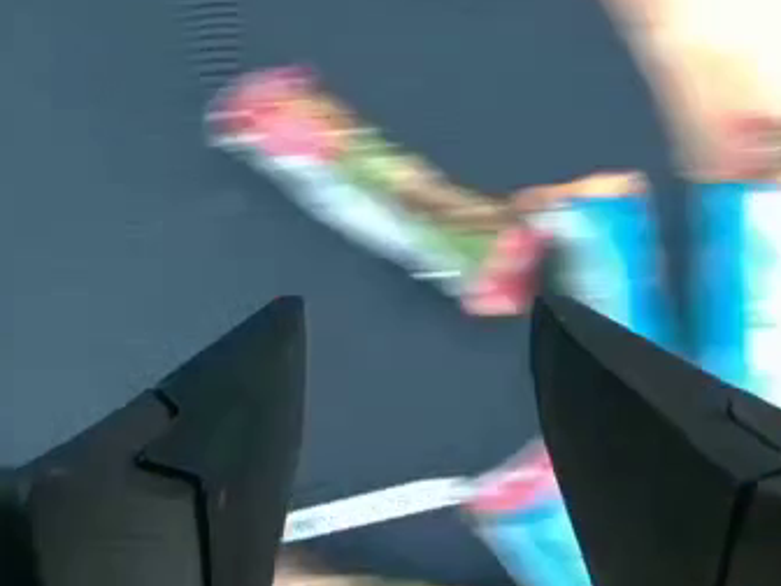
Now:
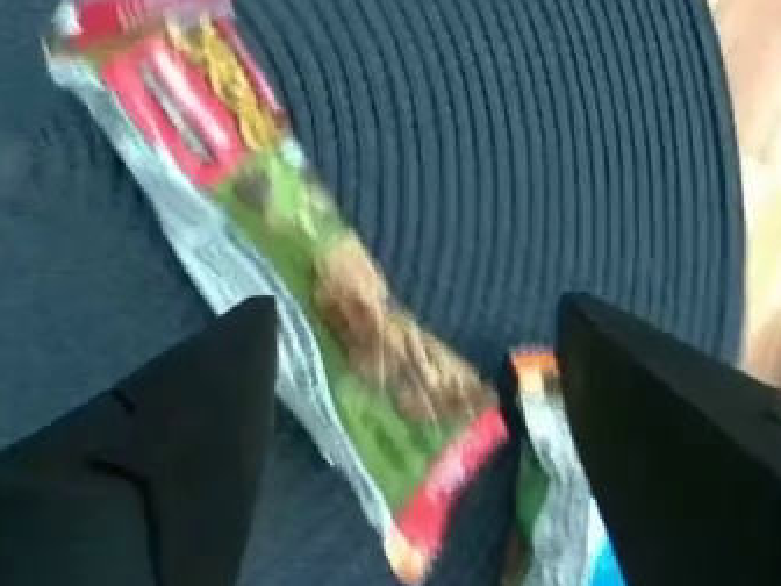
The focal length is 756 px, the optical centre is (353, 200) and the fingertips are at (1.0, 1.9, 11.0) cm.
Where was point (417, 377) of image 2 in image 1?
[463, 214]
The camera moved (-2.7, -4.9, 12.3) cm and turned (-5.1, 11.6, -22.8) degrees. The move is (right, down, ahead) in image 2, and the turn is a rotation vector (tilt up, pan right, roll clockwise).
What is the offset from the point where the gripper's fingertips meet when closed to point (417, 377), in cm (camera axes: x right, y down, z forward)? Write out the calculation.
Same point in image 1: (463, 214)
Lens distortion: small
Without the rotation = (463, 214) rotated by (5.1, -11.6, 22.8) degrees = (312, 160)
Disparity in y = 160 − 377 = -217 px
Pixels from centre = 160 − 200 = -40 px
Depth = (focal length × move down − pixels from centre × move ahead) ÷ disparity = (756 × (-4.9) − (-40) × 12.3) ÷ (-217) = (-3704.4 − (-492)) ÷ (-217) = -3212.4 ÷ (-217) = 14.8 cm
Right of the camera = (x − centre x) × depth ÷ focal length = (417 − 353) × 14.8 ÷ 756 = 1.3 cm
Down from the camera = (y − centre y) × depth ÷ focal length = (377 − 200) × 14.8 ÷ 756 = 3.5 cm
Offset = (right, down, depth) − fingertips = (1.3, 3.5, 14.8) − (1.0, 1.9, 11.0) = (0.3, 1.6, 3.8) cm
Between the fingers? no
